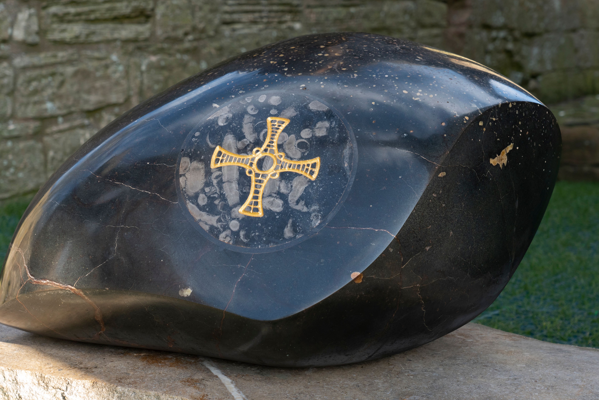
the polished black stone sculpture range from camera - 1.31 m.
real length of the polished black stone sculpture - 0.80 m.
